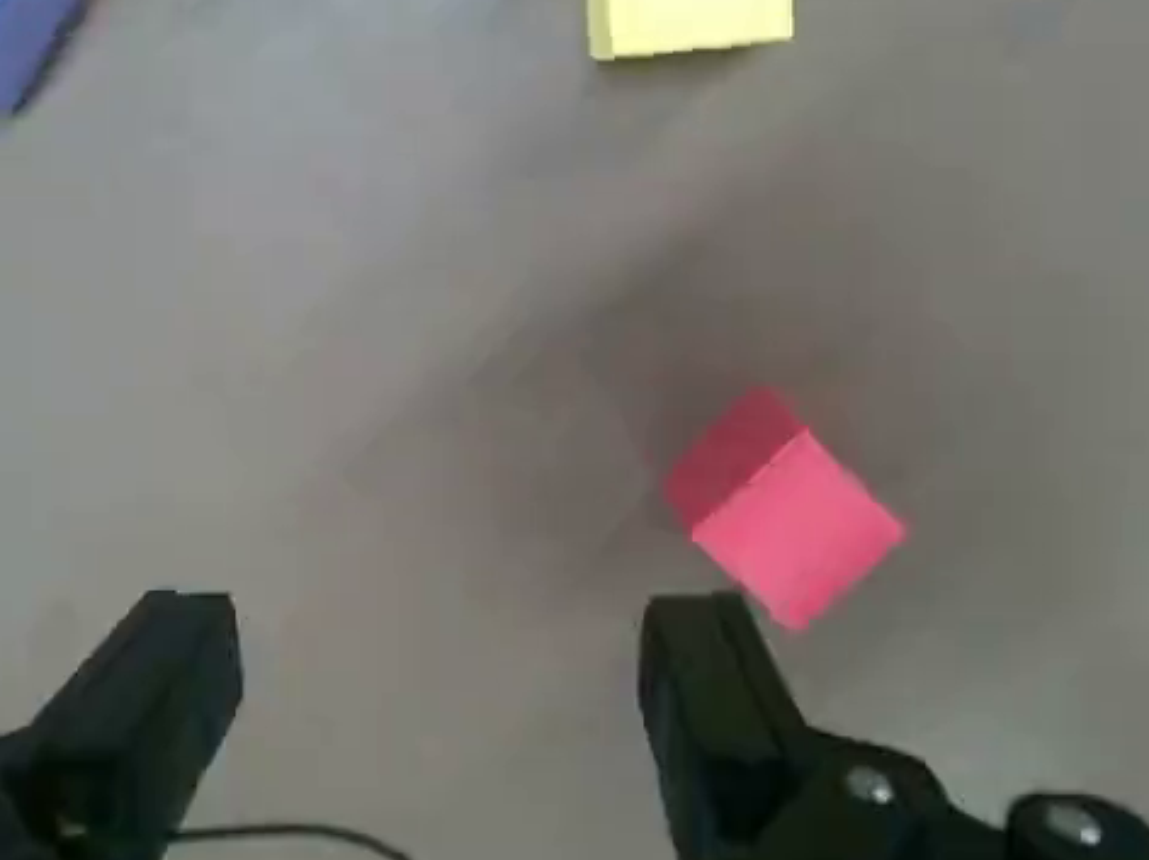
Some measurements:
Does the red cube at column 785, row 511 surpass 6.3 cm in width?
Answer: yes
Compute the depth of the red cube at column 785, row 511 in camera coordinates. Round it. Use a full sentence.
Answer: Relative to the camera, the red cube at column 785, row 511 sits at a depth of 35 cm.
